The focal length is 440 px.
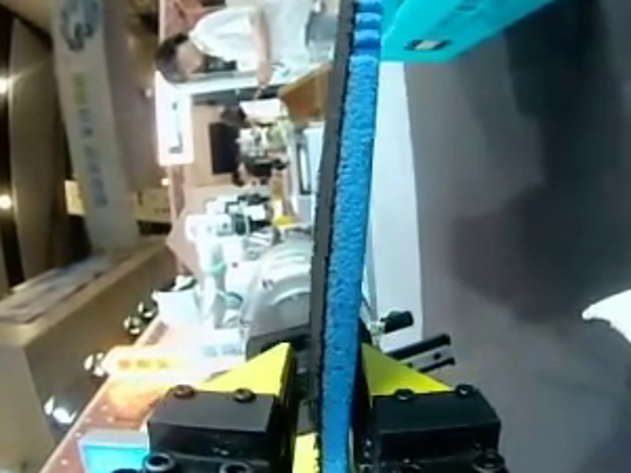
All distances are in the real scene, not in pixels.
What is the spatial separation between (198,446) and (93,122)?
7.508 meters

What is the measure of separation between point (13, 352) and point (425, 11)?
587.8cm

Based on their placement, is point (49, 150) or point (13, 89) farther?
point (49, 150)

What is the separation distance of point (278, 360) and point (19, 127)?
834.9 centimetres

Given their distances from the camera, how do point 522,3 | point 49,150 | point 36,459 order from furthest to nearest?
1. point 49,150
2. point 36,459
3. point 522,3

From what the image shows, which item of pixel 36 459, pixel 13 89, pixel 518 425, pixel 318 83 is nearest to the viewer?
pixel 518 425

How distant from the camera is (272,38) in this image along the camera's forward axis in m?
1.880

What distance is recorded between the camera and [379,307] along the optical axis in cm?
142.9

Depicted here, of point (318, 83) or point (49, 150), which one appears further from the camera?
point (49, 150)

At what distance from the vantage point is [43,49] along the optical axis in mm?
6427

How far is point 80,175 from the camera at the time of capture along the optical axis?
6.793 meters

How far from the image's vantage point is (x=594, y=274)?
1.161 ft

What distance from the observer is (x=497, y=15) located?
39.0 cm

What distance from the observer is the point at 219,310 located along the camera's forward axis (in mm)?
1495

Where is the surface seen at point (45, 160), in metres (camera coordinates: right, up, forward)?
(-5.014, 1.263, 7.012)

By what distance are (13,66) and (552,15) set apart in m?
8.460

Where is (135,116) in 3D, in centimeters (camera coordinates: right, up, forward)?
(-290.5, 186.4, 650.4)

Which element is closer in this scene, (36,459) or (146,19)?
(36,459)

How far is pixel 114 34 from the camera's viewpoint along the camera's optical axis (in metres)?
5.857

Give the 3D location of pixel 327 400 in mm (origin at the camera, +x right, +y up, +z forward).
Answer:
(2, -33, 83)

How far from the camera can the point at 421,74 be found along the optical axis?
746 mm

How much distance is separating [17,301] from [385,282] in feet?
21.508

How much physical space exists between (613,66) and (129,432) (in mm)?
1726
